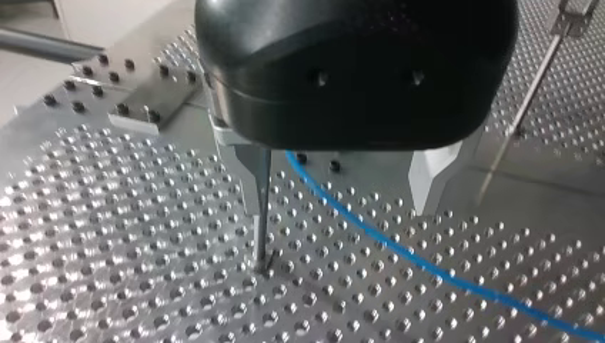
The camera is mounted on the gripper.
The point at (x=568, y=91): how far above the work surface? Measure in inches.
0.0
